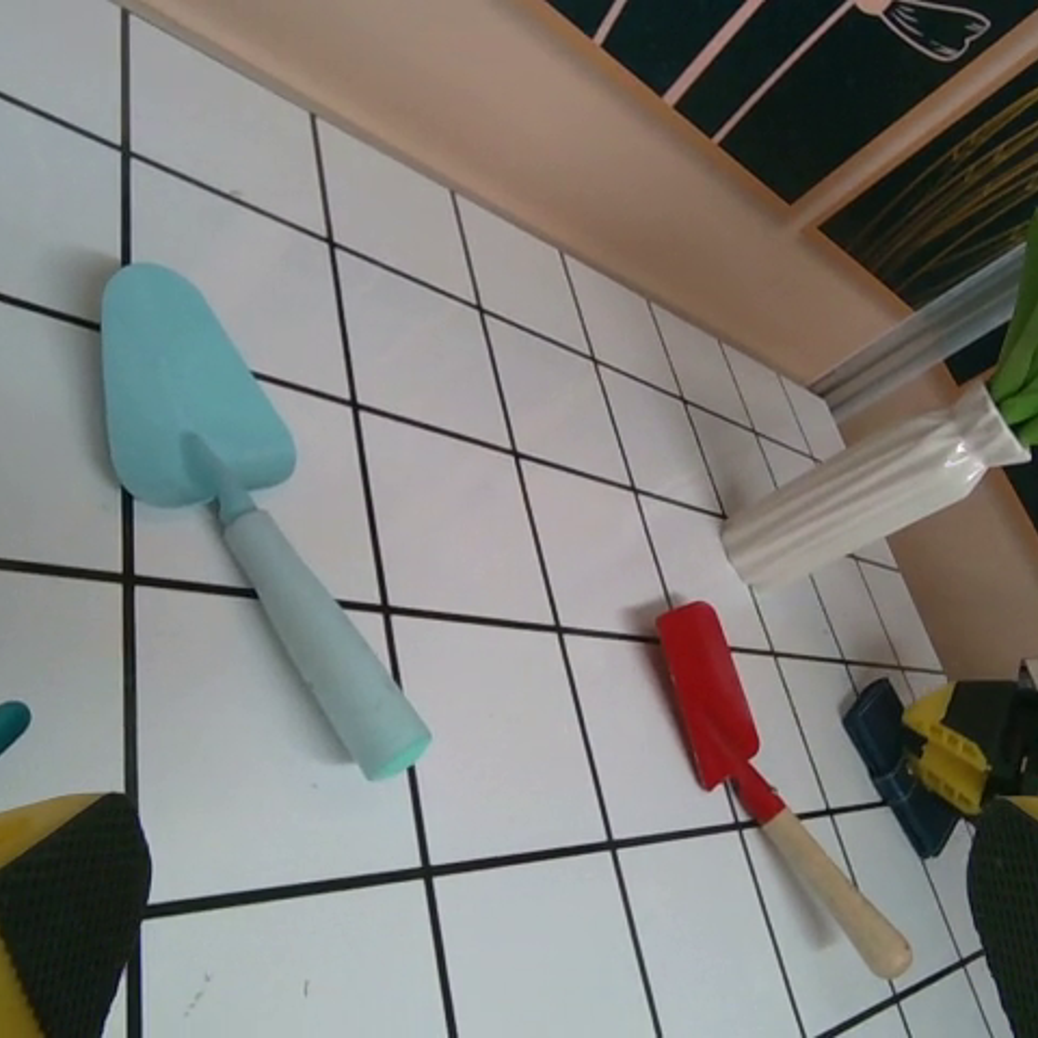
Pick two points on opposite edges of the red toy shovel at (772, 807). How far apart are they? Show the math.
Real size ≈ 18.0 cm
Edges: (660, 616), (848, 937)
Size in pixels = √((848 − 660)² + (937 − 616)²) = 372 px
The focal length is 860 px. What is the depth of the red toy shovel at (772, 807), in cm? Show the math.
Distance from the camera = focal length × real size / size in pixels = 860 × 18.0 / 372 = 41.6 cm
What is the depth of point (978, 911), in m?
0.093
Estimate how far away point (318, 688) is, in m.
0.286
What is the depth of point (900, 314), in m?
0.851
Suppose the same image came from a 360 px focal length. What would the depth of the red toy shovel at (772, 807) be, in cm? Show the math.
Distance from the camera = focal length × real size / size in pixels = 360 × 18.0 / 372 = 17.4 cm
